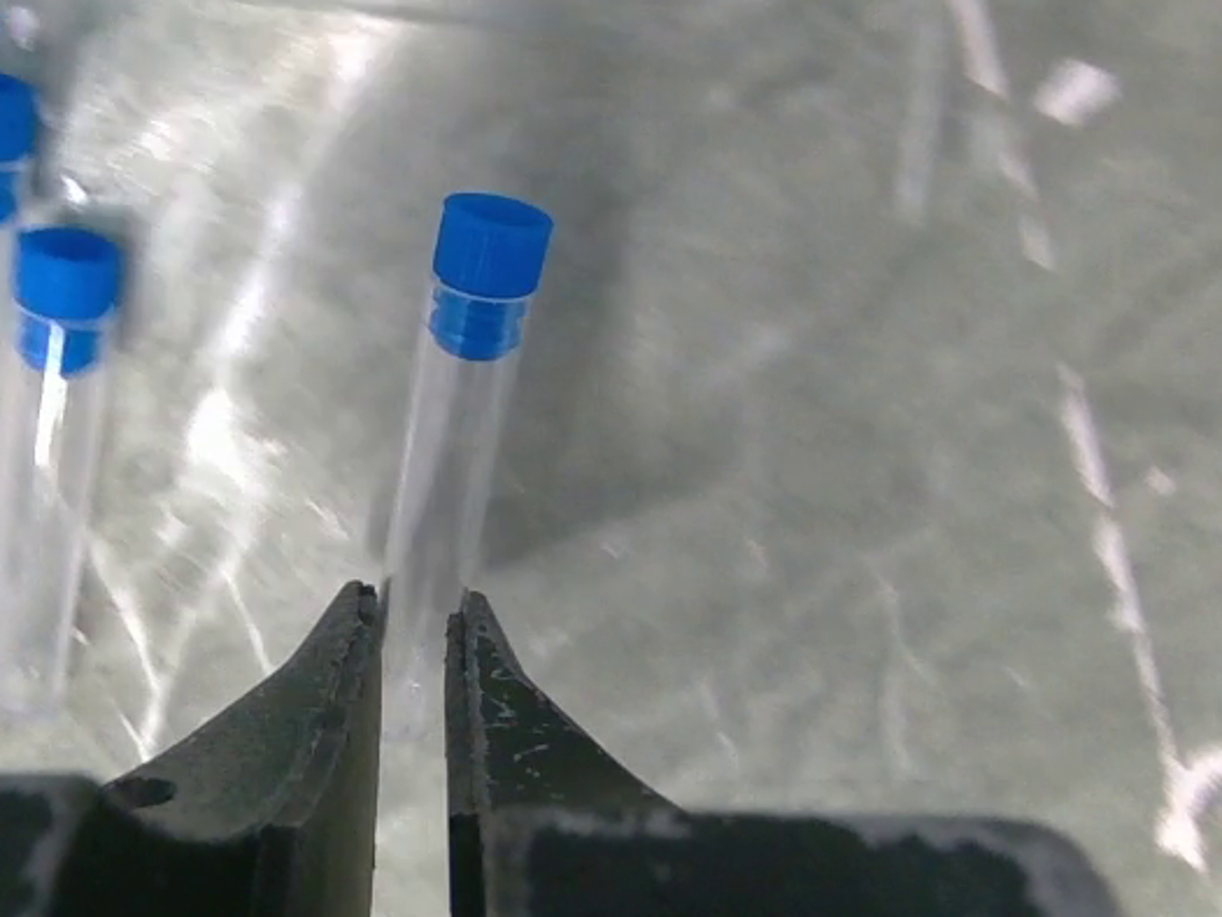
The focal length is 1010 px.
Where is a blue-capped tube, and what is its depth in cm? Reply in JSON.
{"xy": [492, 245], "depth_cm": 11.3}
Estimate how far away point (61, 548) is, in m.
0.160
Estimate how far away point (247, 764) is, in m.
0.082
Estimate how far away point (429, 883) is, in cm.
19.8
